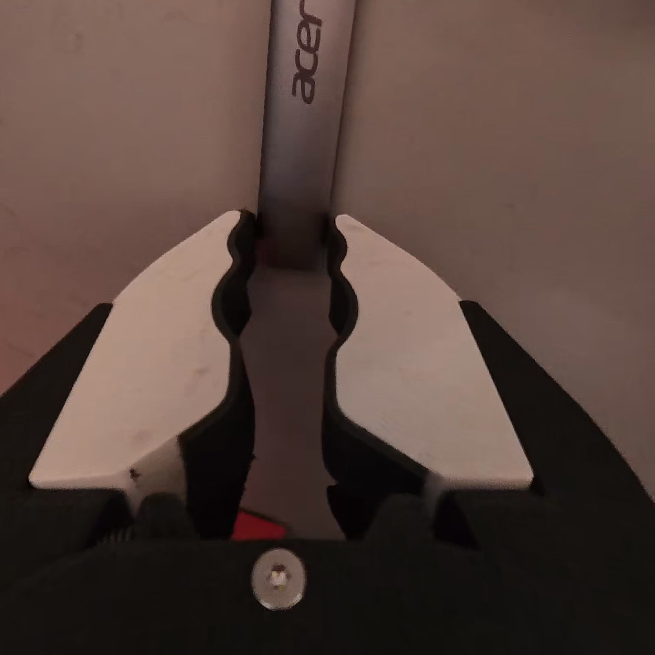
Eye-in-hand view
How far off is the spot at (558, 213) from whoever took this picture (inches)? About 5.9 in.
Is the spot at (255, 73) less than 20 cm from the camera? Yes
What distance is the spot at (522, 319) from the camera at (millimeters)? Its depth is about 173 mm.
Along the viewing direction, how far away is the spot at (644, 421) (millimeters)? Looks like 205 mm.
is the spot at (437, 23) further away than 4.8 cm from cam Yes
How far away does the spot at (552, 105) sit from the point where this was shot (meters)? Its depth is about 0.131 m.
